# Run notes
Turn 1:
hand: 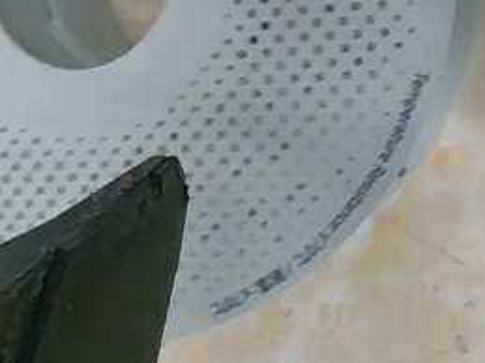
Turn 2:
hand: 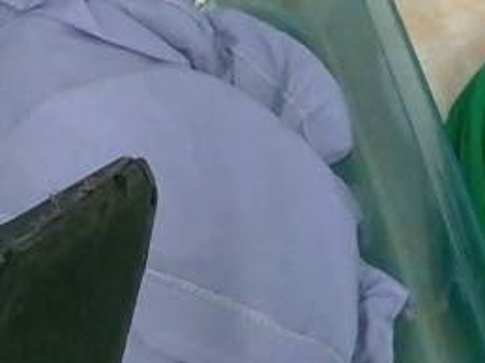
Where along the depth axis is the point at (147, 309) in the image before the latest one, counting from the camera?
Estimated at 136 mm.
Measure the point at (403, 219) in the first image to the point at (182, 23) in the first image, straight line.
They're about 101 mm apart.
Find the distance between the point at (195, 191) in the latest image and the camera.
It's about 355 mm away.
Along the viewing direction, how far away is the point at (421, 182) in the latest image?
Roughly 350 mm from the viewpoint.
